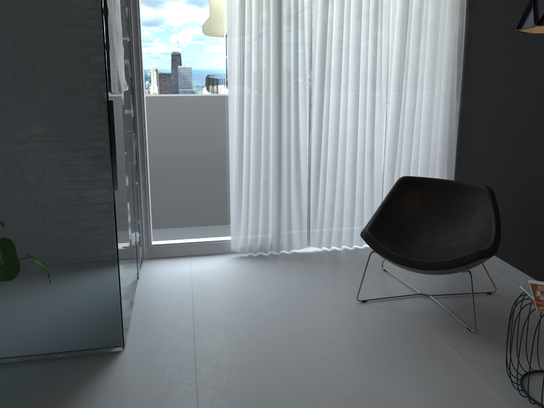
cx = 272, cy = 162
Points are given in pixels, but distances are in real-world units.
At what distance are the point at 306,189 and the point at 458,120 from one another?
135cm

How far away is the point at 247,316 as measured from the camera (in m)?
2.74

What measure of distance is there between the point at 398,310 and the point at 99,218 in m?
1.79

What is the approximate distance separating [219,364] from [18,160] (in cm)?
135

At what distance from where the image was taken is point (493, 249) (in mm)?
2622

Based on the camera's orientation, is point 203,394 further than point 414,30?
No

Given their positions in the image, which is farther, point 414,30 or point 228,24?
point 414,30

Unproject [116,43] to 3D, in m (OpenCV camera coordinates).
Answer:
(-0.82, -0.62, 2.46)

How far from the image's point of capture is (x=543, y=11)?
1720 mm

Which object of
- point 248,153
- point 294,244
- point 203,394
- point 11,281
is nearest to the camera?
point 203,394

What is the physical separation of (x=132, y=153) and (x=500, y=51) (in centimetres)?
261

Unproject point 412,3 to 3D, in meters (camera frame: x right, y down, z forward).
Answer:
(1.05, -1.18, 3.50)

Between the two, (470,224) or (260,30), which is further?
(260,30)

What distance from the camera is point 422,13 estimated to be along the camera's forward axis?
11.5 feet

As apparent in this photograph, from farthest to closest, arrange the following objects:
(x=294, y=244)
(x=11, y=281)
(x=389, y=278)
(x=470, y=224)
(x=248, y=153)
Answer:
1. (x=294, y=244)
2. (x=248, y=153)
3. (x=389, y=278)
4. (x=470, y=224)
5. (x=11, y=281)

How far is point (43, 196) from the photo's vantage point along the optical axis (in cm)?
220

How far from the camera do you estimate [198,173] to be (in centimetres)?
358

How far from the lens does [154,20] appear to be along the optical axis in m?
3.32

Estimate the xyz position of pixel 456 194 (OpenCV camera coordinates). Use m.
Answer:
(1.23, 0.22, 3.13)

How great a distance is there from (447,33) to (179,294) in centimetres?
274

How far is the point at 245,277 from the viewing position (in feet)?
10.7

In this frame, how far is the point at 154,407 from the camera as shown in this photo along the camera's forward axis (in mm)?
1997

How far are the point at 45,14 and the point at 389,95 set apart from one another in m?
2.45
